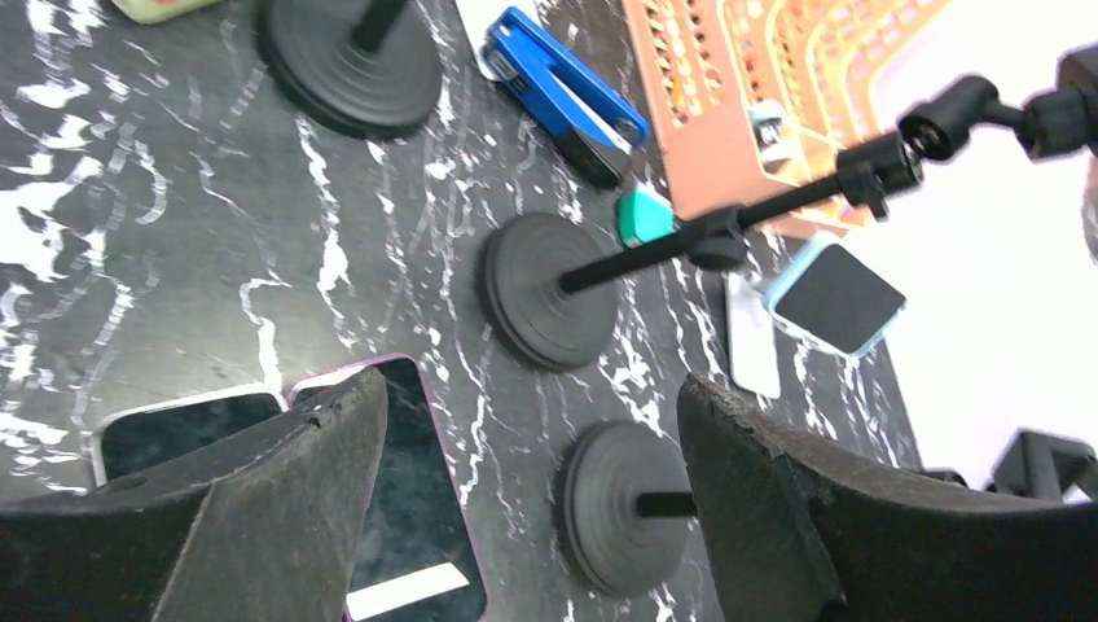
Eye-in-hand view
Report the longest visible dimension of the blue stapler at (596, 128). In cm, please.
Roughly 14.2 cm.
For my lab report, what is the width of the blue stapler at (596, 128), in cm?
Roughly 5.6 cm.
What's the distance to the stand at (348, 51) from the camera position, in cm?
Roughly 32.3 cm.
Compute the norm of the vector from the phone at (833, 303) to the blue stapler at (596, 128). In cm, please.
Roughly 24.0 cm.
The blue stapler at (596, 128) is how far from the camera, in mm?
Roughly 428 mm.
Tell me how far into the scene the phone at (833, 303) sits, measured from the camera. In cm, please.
Roughly 45.7 cm.
